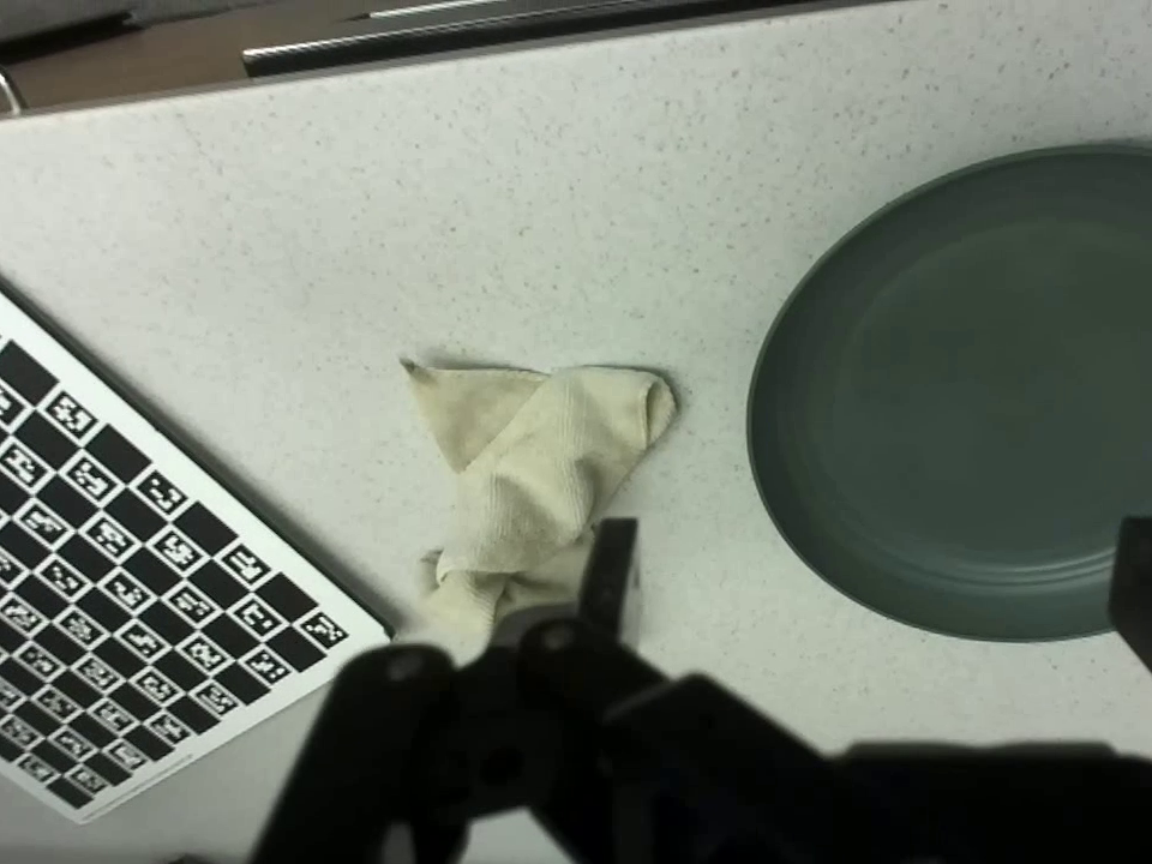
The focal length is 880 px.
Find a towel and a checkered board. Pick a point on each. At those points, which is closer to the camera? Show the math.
Towel: pixel (535, 481), depth ≈ 43.0 cm
Checkered board: pixel (111, 540), depth ≈ 52.4 cm
Comparison: 43.0 < 52.4
Answer: towel
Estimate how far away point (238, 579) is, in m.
0.53
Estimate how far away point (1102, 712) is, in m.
0.52
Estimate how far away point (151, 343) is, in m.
0.46
